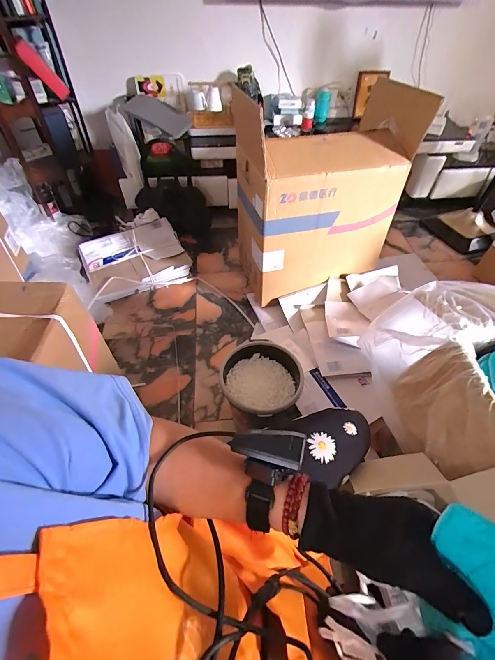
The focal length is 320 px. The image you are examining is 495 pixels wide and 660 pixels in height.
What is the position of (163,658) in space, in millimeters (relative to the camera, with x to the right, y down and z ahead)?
(-58, 226, 217)

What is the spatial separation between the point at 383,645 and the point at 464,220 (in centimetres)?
199.3

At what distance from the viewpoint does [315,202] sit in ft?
3.56

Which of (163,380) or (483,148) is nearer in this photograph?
(163,380)

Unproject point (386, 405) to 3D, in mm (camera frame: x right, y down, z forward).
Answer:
(482, 261, 1095)

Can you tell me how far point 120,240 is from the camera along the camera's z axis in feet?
4.75

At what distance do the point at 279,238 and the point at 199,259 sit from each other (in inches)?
20.54

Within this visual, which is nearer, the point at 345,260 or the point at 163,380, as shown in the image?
the point at 163,380

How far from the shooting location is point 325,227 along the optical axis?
1171 millimetres

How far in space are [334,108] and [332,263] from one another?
3.619ft

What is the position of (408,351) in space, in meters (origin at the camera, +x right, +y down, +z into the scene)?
(0.367, 0.048, 0.717)

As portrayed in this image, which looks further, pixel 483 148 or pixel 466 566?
pixel 483 148

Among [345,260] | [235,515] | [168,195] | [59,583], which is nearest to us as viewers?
[59,583]

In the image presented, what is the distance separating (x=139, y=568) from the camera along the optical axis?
23.7 centimetres

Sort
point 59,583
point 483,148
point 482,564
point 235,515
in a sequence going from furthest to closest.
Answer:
point 483,148 → point 235,515 → point 482,564 → point 59,583

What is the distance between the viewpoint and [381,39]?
5.306ft

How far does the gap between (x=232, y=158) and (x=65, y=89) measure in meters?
0.72

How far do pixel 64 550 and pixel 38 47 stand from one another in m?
1.69

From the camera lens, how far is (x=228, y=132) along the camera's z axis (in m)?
1.50

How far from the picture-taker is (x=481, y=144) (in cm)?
177.5

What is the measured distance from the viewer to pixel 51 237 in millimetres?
1493

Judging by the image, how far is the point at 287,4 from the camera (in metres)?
1.37

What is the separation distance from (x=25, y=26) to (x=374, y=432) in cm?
182.9
